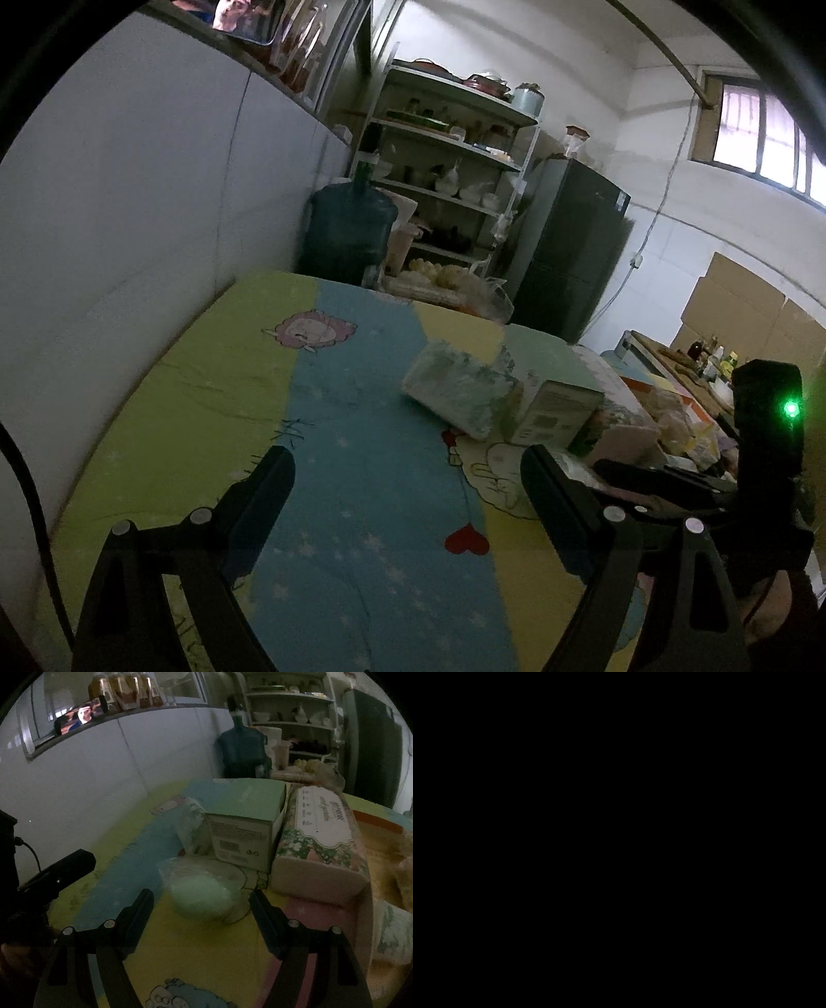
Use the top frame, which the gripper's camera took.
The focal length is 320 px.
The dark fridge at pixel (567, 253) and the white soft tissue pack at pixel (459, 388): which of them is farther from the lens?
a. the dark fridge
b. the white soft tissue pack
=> a
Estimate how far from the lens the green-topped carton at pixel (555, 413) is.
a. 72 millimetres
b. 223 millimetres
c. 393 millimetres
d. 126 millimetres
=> b
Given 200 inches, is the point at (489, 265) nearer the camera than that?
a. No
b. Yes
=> b
